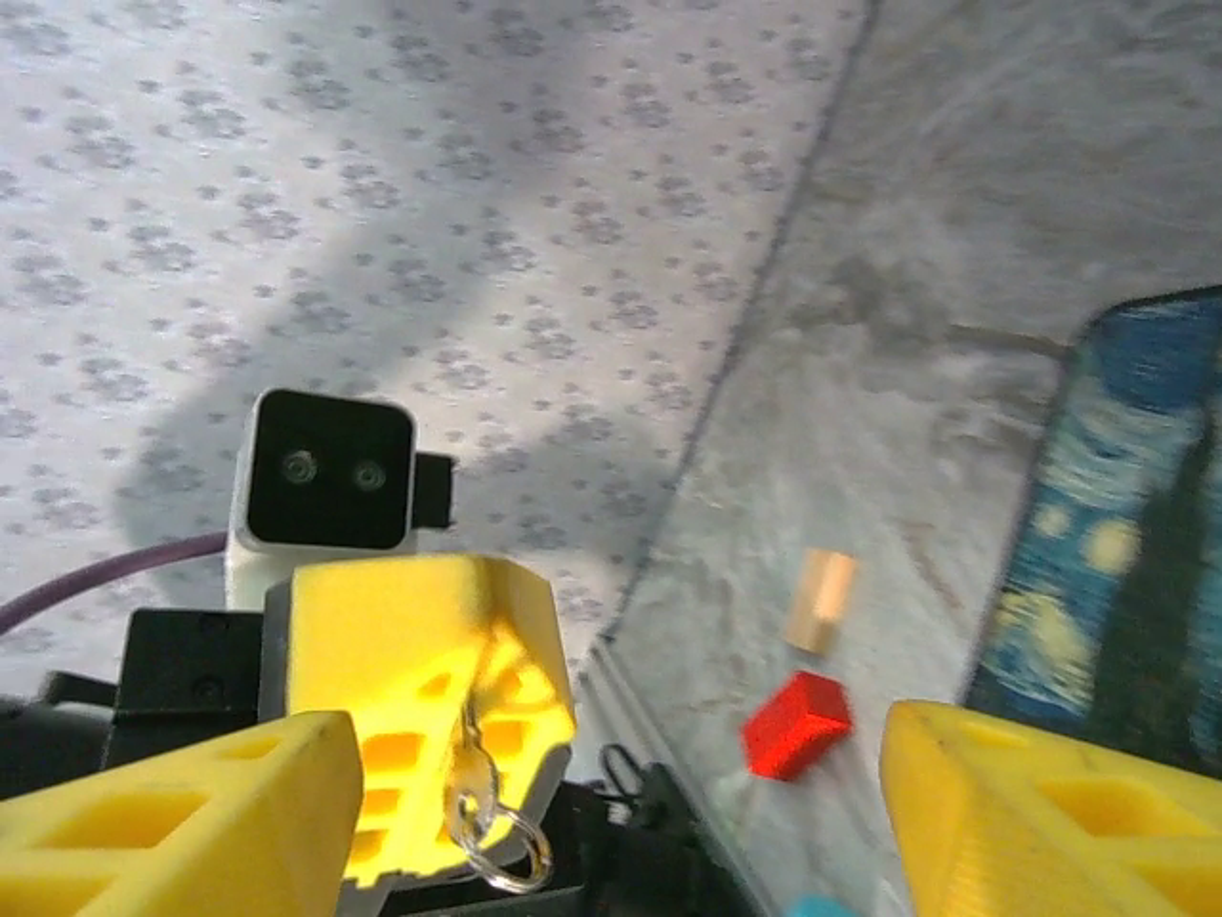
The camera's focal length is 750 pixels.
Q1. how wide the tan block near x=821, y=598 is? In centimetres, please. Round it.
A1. 3 centimetres

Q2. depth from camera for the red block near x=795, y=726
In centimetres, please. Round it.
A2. 39 centimetres

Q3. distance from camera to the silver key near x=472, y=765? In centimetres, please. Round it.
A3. 12 centimetres

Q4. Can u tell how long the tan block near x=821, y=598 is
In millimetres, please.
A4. 60 millimetres

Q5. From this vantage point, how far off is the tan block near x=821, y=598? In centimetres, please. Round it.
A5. 43 centimetres

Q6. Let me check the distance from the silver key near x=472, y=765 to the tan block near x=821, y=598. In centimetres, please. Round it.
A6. 34 centimetres

